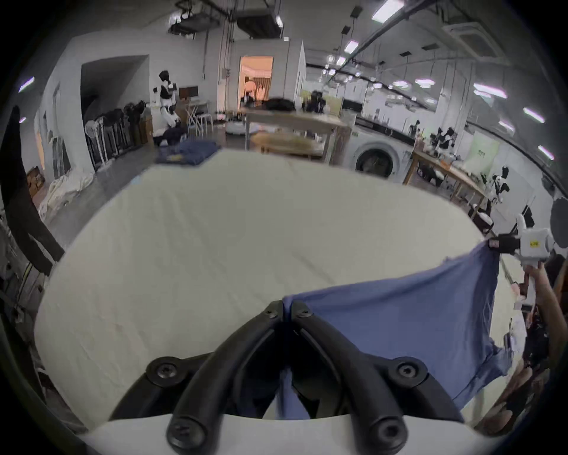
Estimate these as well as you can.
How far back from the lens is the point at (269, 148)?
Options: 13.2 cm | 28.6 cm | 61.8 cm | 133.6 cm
133.6 cm
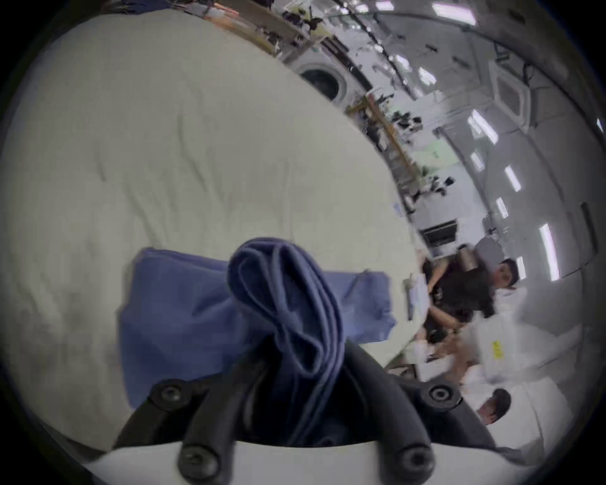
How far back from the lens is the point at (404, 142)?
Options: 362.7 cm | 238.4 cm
362.7 cm
